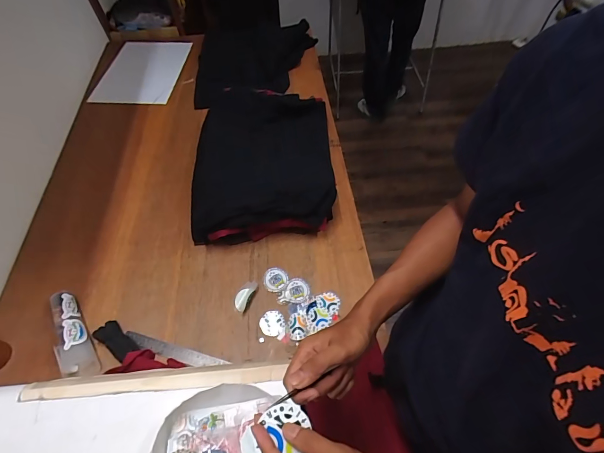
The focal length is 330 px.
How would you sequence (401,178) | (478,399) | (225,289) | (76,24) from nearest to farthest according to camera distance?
1. (478,399)
2. (225,289)
3. (76,24)
4. (401,178)

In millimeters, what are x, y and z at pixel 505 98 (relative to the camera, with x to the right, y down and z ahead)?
(186, -117, 300)

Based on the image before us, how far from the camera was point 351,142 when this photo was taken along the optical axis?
84.85 inches

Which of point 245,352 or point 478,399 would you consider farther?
point 245,352

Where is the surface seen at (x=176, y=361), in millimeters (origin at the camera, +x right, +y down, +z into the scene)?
(-264, 284, 696)

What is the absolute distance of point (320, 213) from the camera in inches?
32.72

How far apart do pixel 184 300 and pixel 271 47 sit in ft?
3.694

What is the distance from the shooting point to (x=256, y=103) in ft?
3.358

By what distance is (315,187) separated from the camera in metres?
0.857

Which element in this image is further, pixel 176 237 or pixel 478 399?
pixel 176 237

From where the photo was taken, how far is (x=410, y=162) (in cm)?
208.3

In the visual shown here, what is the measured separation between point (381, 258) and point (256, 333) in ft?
3.601

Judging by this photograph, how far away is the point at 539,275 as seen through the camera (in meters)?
0.263

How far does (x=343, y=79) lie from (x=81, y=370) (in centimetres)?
228.7

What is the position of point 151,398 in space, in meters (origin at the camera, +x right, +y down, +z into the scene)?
(-0.234, 0.268, 0.511)

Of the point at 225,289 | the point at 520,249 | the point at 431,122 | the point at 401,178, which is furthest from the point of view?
the point at 431,122

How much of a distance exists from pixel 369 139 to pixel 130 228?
170.2 cm

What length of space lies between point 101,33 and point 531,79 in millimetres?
1647

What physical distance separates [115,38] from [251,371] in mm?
1520

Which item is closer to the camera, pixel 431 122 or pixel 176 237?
pixel 176 237

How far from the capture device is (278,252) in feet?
2.774

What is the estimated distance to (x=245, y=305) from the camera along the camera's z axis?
2.494ft

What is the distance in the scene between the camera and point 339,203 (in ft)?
3.085
